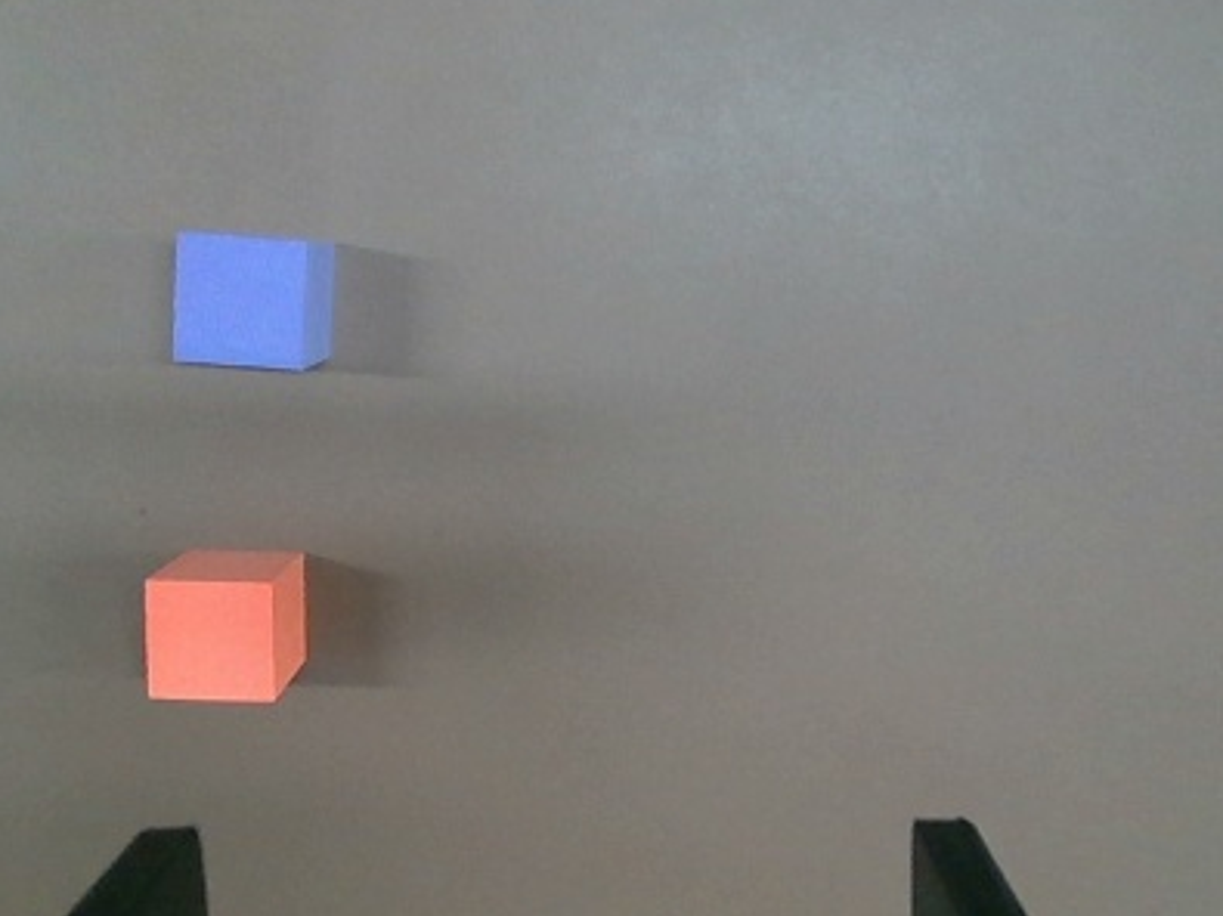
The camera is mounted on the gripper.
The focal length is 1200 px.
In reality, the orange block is 0.080 metres wide.
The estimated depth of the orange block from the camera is 0.576 metres.
